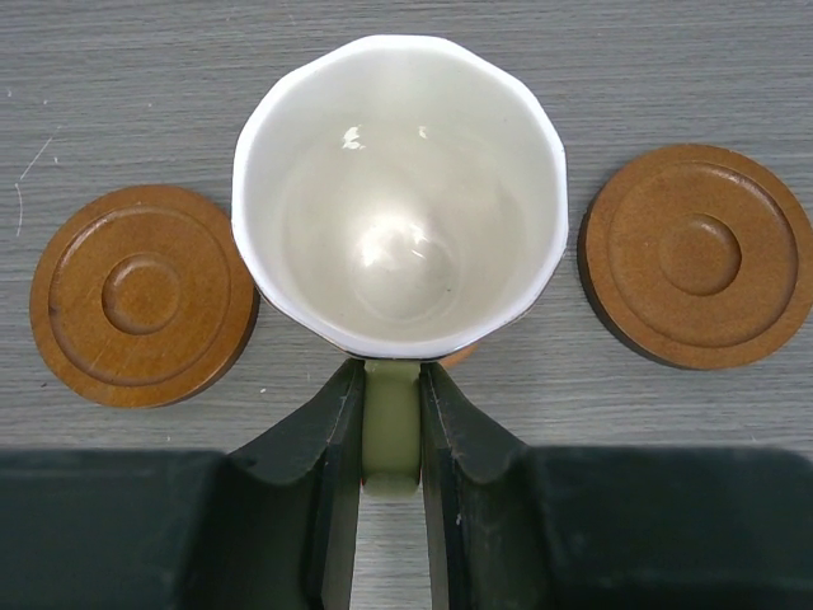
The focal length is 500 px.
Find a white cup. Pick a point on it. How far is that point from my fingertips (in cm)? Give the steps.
Where the fingertips would meet: at (392, 370), depth: about 14.9 cm
White cup: at (399, 189), depth: about 15.2 cm
Forward = object depth - fingertip depth = 15.2 - 14.9 = 0.3 cm
Right of the fingertips: about 0.2 cm
Down from the fingertips: about -5.5 cm
Straight-line distance = sqrt(forward^2 + right^2 + down^2) = sqrt(0.3^2 + 0.2^2 + (-5.5)^2) = 5.5 cm
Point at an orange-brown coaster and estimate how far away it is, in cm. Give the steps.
Pixel: (695, 240)
Edges: (696, 145), (696, 367)
Size in the image = 367 - 145 = 222 px
Actual size: about 10.8 cm
Distance = focal length * actual size / size in the image = 500 * 10.8 / 222 = 24.3 cm
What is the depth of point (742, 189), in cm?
23.8
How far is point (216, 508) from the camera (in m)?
0.04
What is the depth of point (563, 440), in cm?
23.1
